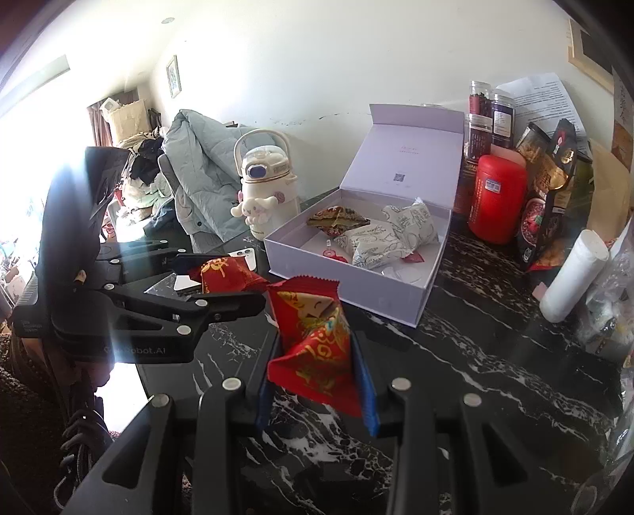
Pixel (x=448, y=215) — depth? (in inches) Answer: That's 14.5 in.
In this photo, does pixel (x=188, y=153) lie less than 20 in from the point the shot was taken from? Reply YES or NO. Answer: NO
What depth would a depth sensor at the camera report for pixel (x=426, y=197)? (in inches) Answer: 15.2 in, roughly.
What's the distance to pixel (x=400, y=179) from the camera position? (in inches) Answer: 16.5 in.
